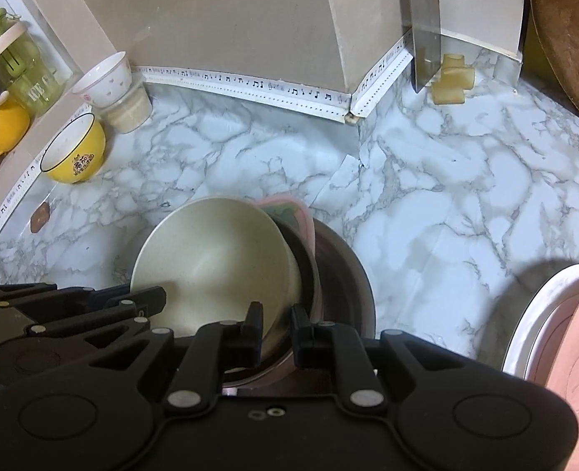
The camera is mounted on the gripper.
distance from camera to the point at pixel (345, 270)? Answer in a sentence.
The point at pixel (345, 270) appears at a camera distance of 208 millimeters.
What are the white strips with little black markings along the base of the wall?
Rulers
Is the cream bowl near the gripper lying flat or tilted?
It is tilted on its side, resting inside a darker dish.
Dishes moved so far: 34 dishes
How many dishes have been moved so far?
34 dishes
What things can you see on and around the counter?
There are nested bowls and dishes, a small yellow cup, a white cup, a pink dish, measuring tape strips and a black gripper on a marbled surface.
